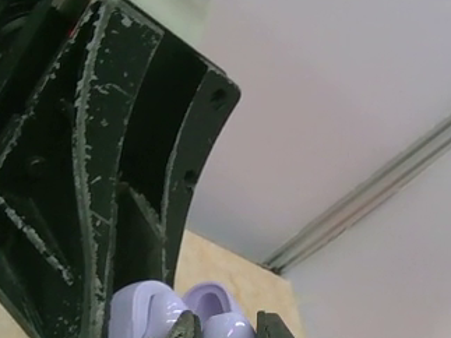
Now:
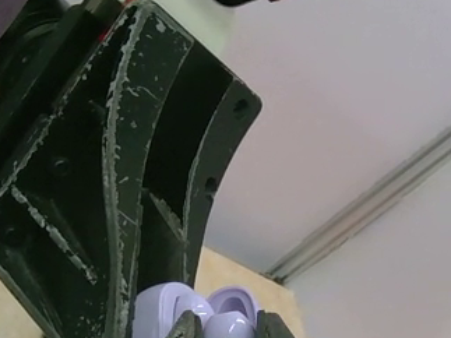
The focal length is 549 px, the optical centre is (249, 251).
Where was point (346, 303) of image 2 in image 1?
[343, 294]
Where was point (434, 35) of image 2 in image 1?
[433, 24]
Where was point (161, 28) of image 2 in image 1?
[127, 23]
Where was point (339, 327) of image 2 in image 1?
[336, 317]
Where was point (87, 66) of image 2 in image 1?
[55, 64]
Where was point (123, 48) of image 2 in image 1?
[89, 45]
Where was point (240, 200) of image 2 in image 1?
[237, 190]
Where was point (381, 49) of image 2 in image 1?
[379, 38]
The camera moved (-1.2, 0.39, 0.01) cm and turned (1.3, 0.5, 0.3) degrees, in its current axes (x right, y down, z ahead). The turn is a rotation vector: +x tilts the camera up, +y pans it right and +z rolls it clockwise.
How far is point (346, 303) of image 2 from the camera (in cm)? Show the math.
In image 1: (343, 294)
Lens distortion: small
Without the rotation = (343, 294) rotated by (-1.3, -0.5, -0.3) degrees = (339, 306)
Shift in x = 339 - 346 = -7 px, too small to triangulate
Depth ~ 88.4 cm
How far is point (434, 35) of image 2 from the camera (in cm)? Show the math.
In image 1: (433, 24)
Lens distortion: small
Without the rotation = (433, 24) rotated by (-1.3, -0.5, -0.3) degrees = (425, 38)
Shift in x = 425 - 434 = -9 px, too small to triangulate
Depth ~ 72.1 cm
